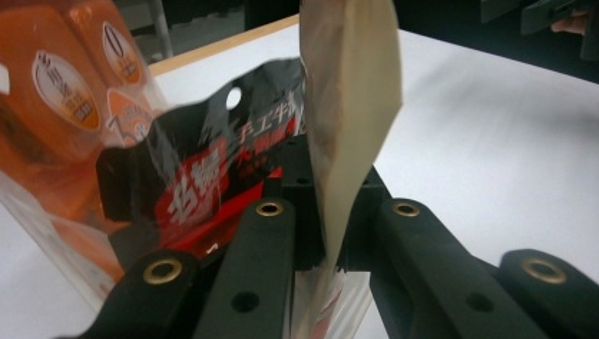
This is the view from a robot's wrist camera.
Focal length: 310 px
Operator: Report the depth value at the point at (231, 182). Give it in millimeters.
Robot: I'd say 142 millimeters.
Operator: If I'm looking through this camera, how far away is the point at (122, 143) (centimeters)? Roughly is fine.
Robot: Somewhere near 16 centimeters.
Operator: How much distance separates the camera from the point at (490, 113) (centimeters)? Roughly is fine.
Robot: 40 centimeters or so.
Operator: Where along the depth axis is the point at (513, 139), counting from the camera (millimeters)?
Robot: About 357 millimeters from the camera.
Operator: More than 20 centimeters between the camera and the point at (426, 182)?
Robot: yes
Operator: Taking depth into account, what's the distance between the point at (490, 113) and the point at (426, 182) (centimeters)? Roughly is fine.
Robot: It's about 18 centimeters.
